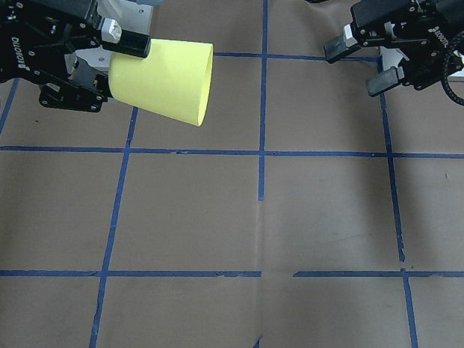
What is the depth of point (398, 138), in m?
1.001
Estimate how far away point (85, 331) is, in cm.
79.4
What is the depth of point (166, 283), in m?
0.837
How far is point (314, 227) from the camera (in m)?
0.902
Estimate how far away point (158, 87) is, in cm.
46.9
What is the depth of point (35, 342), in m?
0.781
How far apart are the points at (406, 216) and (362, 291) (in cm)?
16.4
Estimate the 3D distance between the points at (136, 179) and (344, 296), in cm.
42.3
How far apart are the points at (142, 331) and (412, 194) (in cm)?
51.3
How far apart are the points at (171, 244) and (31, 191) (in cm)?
27.0
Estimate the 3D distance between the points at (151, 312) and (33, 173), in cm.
34.8
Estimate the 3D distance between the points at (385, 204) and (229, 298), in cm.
32.0
